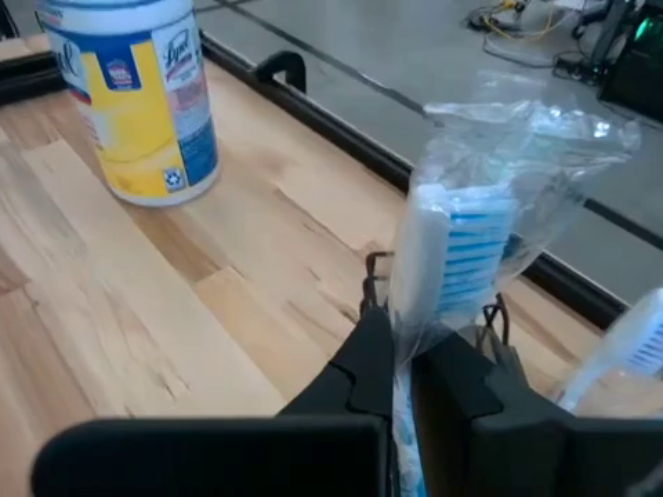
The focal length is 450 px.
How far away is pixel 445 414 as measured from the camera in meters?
0.068

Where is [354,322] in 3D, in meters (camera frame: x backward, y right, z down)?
(-0.354, 0.018, 0.058)

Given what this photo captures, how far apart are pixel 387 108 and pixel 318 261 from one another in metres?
2.015

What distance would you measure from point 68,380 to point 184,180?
0.192 metres

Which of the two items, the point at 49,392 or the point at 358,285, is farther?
the point at 358,285

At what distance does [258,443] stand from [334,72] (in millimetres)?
2657

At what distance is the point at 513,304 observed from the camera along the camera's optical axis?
0.370 m

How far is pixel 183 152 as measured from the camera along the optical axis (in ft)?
1.325

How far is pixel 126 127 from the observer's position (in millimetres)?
368

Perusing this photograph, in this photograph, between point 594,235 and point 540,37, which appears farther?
point 540,37

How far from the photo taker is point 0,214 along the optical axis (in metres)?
0.423

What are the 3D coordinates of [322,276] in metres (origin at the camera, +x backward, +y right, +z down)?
(-0.385, -0.007, 0.024)

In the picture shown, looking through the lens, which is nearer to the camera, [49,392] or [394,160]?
[49,392]

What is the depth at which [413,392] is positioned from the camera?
0.087 m

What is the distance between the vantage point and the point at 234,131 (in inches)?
20.82

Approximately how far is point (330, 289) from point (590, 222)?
170.3 cm

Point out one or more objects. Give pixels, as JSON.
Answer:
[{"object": "wrapped toothbrush", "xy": [446, 249]}]

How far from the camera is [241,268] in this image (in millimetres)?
388
